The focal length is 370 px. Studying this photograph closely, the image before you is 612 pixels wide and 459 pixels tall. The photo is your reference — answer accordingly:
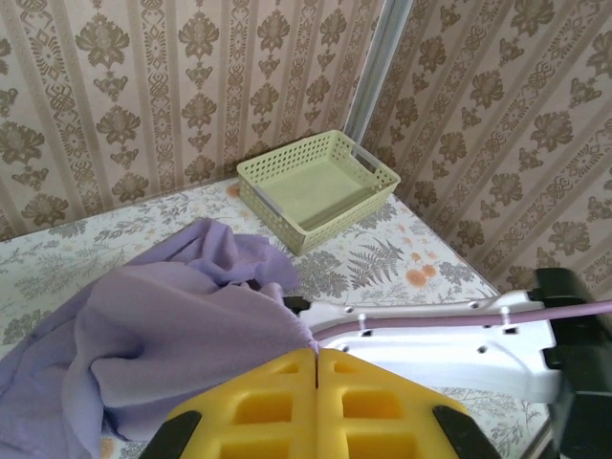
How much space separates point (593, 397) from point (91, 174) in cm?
71.1

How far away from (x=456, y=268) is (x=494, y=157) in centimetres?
23.4

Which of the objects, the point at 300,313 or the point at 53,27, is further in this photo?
the point at 53,27

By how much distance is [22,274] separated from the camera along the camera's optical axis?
1.864ft

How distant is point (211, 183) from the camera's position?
2.659ft

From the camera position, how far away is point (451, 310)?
27.0 cm

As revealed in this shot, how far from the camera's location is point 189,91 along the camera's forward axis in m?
0.641

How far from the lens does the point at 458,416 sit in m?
0.061

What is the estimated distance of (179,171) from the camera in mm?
749

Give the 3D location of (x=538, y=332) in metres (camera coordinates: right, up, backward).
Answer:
(0.149, -0.066, -0.239)

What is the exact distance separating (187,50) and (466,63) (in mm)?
509

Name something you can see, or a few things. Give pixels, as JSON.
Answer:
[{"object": "t-shirt", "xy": [163, 325]}]

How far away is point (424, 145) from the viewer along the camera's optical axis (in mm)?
846

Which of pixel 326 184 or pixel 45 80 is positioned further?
pixel 326 184

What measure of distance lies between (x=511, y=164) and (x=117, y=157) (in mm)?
719

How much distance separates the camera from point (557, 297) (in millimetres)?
248

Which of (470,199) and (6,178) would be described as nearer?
(6,178)

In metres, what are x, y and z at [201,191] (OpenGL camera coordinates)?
(-0.222, 0.079, -0.767)
